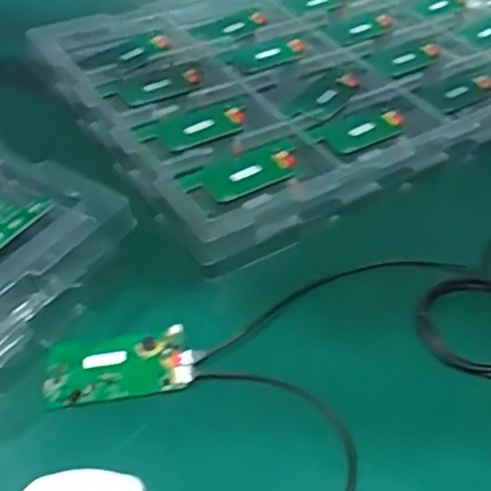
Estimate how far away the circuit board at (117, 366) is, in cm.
51.8
